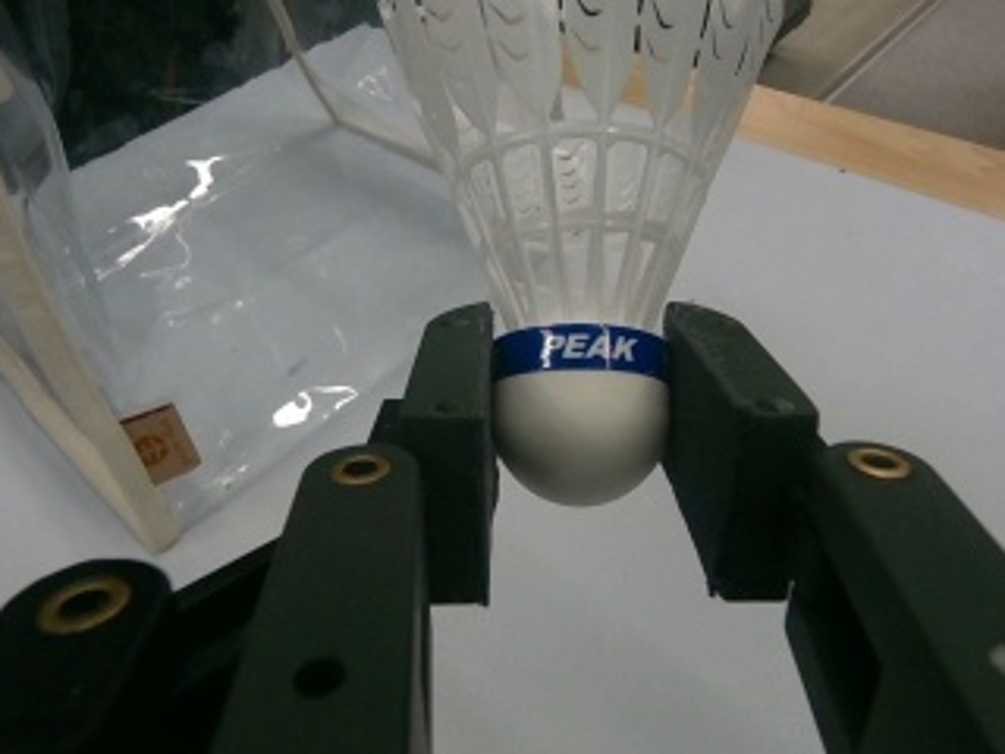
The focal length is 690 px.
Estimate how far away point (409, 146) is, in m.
0.41
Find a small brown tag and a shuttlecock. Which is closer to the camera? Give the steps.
Small brown tag: at (158, 444), depth ≈ 23.7 cm
Shuttlecock: at (585, 237), depth ≈ 9.7 cm
Comparison: 9.7 < 23.7
Closer: shuttlecock
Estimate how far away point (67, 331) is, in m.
0.20
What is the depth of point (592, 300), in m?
0.10
